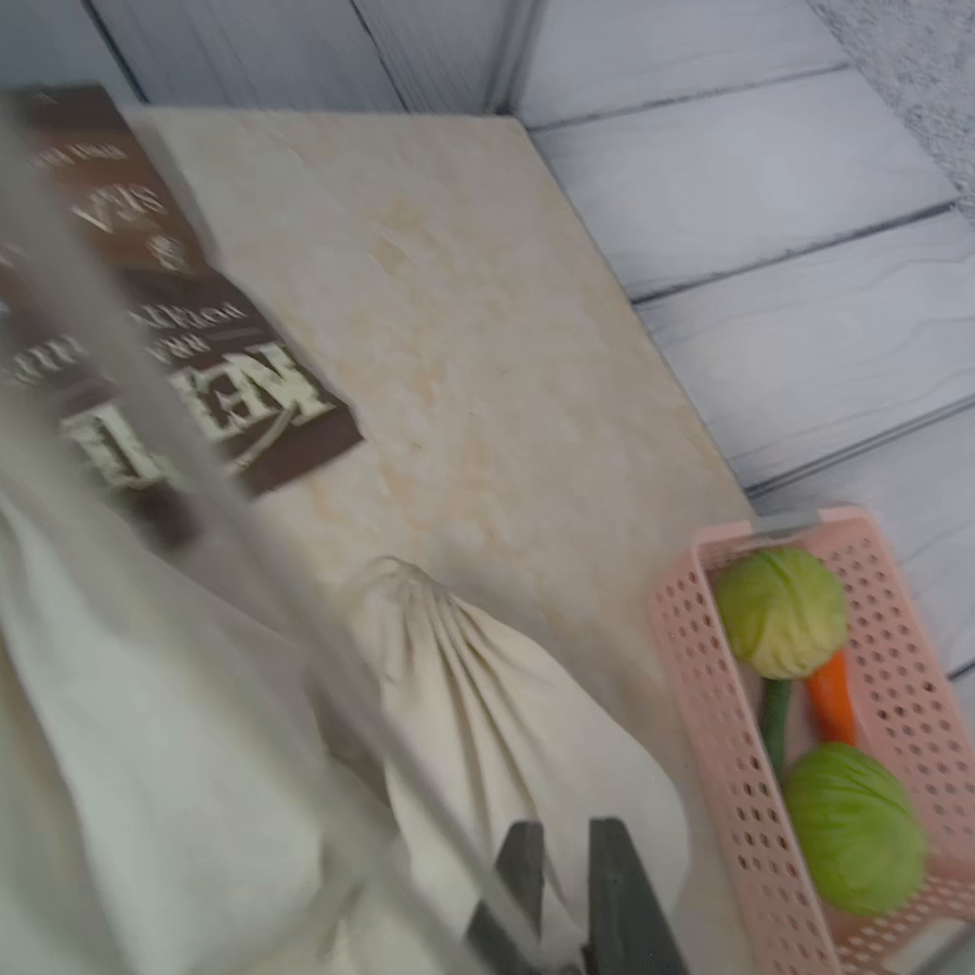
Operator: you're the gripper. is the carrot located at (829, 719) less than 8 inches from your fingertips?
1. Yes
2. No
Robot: 2
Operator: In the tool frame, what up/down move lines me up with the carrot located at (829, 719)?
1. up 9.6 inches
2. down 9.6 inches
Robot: 2
